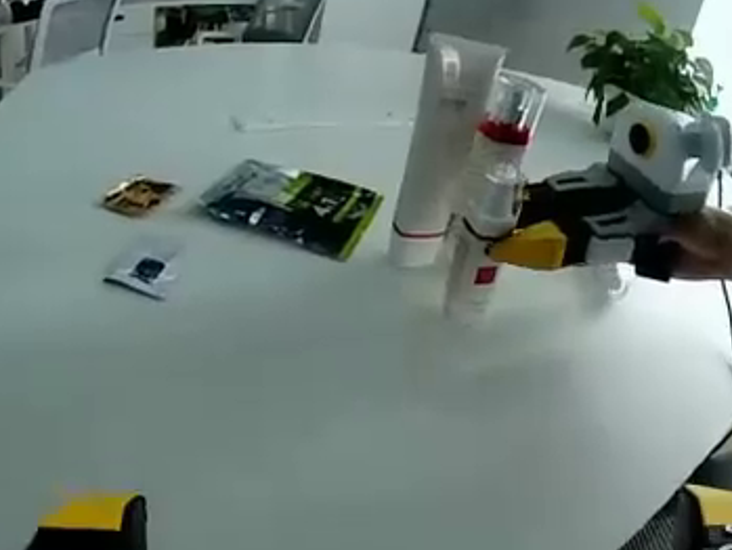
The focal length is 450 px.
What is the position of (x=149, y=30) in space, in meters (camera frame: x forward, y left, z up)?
(1.850, 1.153, 1.265)

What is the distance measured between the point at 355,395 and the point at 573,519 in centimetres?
15.1

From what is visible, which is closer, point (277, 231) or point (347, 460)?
point (347, 460)

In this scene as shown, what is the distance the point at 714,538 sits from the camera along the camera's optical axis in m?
0.059

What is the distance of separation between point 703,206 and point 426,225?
220mm

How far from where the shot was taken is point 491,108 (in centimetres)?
29.5

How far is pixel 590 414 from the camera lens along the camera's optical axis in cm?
26.9

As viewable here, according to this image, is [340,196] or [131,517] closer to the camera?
[131,517]

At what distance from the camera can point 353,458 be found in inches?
8.89

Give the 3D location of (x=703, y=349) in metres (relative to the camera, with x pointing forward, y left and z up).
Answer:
(0.346, -0.337, -0.072)

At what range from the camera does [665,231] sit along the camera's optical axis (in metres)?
0.263

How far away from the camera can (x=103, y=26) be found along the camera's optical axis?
1.379 meters

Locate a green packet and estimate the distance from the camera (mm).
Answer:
(292, 206), 402 mm

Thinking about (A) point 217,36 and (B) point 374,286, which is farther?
(A) point 217,36

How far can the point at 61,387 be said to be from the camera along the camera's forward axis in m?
0.221

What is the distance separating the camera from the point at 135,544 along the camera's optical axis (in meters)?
0.077

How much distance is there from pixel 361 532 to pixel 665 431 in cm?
23.9

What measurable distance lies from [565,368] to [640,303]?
0.161 metres
